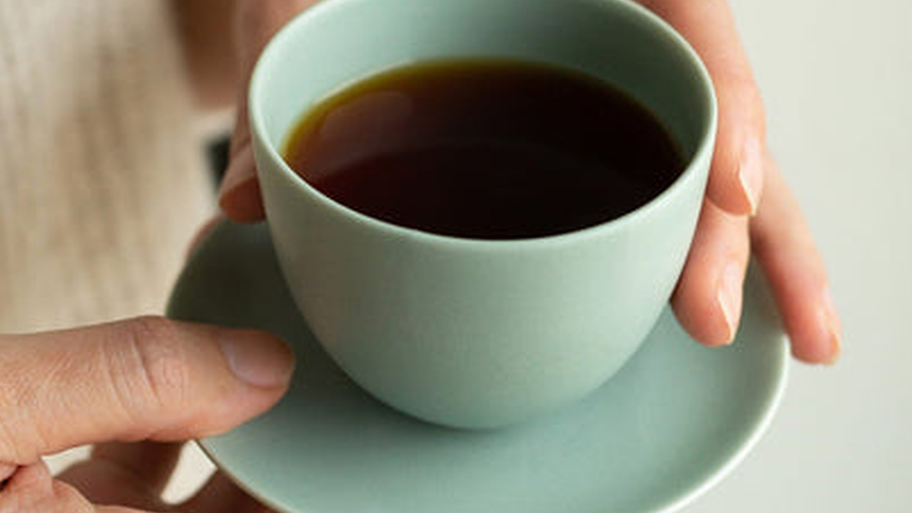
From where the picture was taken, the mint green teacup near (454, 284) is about 0.391 metres away.
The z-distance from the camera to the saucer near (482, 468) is 0.430 metres.
